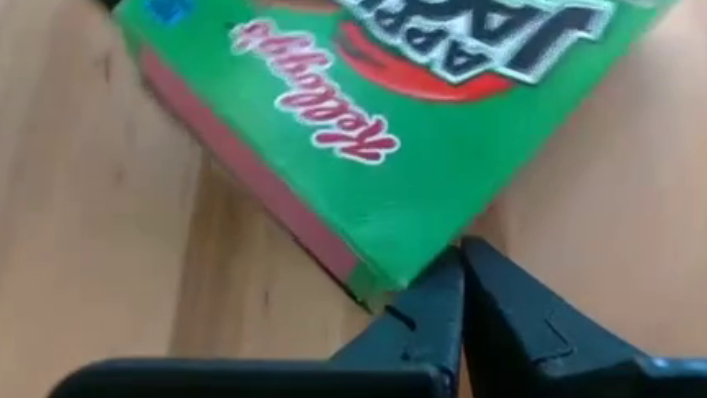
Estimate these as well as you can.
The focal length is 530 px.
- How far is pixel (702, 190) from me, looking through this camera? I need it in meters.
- It's 0.13 meters away.
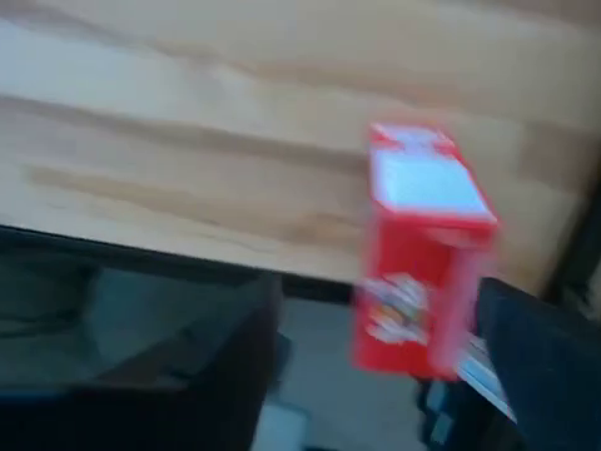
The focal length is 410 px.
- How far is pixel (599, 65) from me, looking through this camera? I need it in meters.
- It's 0.20 meters away.
